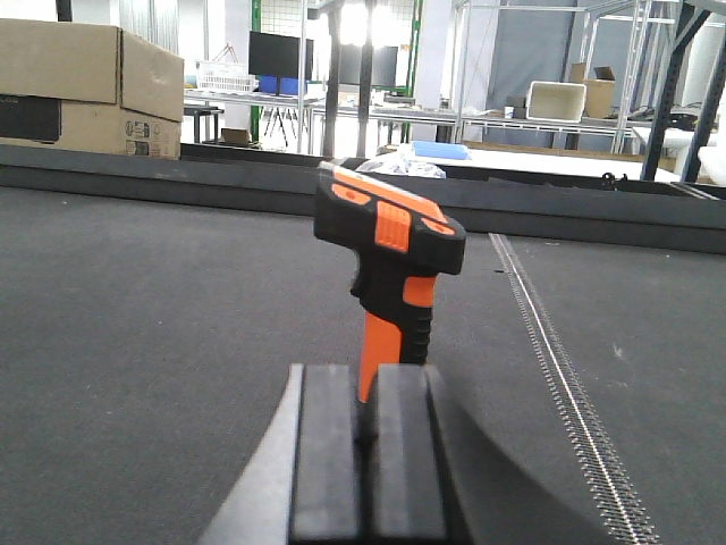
### In the actual world, point (x=132, y=434) is how far from point (x=547, y=203), in centimetres? A rough figure will do.
75

### Which is closest to the camera between point (x=482, y=221) and point (x=144, y=476)?
point (x=144, y=476)

### Has point (x=64, y=78) got more than 69 cm of space between it and the camera?
yes

### How far apart, point to point, are point (x=64, y=78) and point (x=84, y=140), in centimetres? A rough figure will do.
11

### Point (x=49, y=33) vs point (x=132, y=434): is the first one nearer the camera?
no

